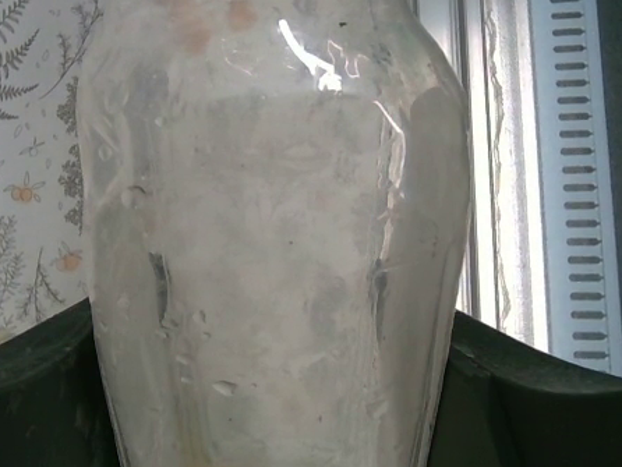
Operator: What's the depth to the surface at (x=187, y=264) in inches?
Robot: 2.8 inches.
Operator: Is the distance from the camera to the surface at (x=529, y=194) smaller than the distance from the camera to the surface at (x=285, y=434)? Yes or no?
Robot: No.
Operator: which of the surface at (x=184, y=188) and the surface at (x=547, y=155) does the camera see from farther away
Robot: The surface at (x=547, y=155).
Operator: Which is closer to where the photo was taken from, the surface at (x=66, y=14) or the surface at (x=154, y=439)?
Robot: The surface at (x=154, y=439).
